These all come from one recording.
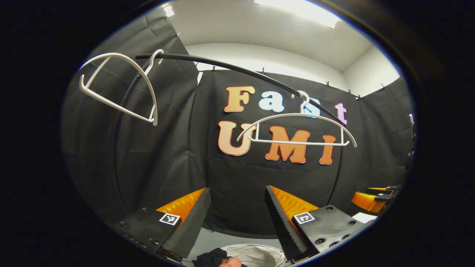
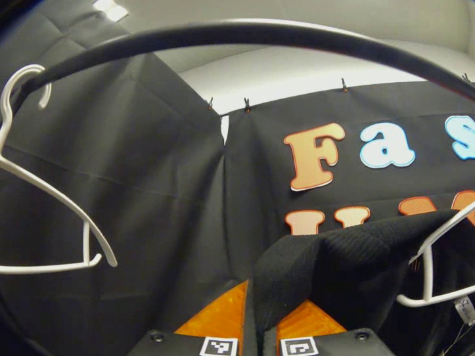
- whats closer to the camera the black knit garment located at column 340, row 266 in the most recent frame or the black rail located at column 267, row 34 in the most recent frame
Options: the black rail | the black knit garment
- the black rail
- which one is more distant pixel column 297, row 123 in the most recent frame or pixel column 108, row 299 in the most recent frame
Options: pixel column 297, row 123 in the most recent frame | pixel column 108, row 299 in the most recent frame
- pixel column 297, row 123 in the most recent frame
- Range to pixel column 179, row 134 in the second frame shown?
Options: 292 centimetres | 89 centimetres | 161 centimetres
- 89 centimetres
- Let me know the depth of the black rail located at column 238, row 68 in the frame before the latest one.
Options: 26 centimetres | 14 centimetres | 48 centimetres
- 26 centimetres
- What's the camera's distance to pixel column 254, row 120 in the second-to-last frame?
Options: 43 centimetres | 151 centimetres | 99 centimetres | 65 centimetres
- 99 centimetres
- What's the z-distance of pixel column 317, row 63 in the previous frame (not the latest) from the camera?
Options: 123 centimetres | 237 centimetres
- 123 centimetres
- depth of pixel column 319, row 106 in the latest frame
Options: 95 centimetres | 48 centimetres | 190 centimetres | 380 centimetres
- 95 centimetres
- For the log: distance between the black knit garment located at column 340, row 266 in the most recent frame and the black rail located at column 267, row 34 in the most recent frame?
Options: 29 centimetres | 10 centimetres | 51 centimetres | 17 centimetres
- 17 centimetres
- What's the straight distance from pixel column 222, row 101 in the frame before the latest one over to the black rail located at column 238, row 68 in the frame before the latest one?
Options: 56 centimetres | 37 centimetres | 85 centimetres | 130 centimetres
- 85 centimetres
